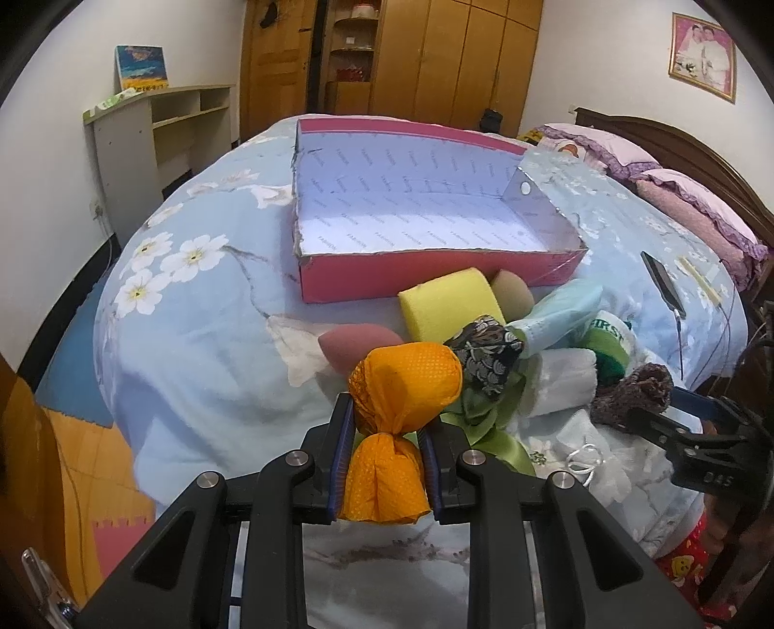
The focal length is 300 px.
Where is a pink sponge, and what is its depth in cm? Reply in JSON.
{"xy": [345, 346], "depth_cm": 16.5}
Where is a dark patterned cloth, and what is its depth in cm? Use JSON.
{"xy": [487, 350], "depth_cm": 15.5}
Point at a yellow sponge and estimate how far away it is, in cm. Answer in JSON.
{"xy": [439, 307], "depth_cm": 18.8}
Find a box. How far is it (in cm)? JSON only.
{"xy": [399, 204], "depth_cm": 31.5}
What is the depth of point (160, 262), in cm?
21.3
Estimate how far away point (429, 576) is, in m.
0.106
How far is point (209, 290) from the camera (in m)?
0.200
